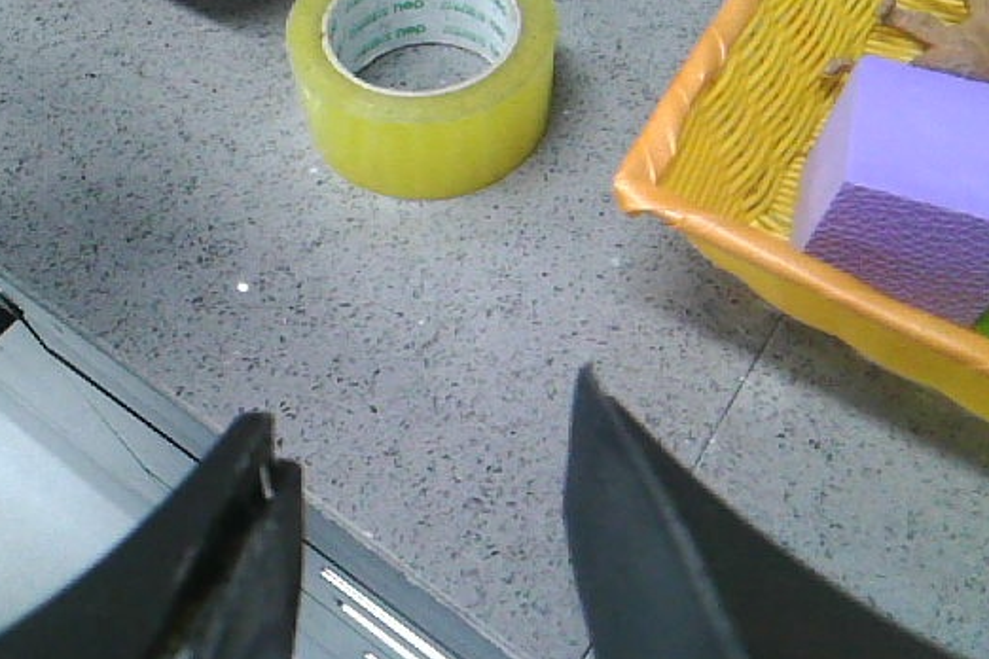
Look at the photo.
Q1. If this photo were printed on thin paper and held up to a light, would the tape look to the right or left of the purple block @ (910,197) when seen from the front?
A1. left

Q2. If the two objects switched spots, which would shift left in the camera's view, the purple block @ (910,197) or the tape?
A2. the purple block

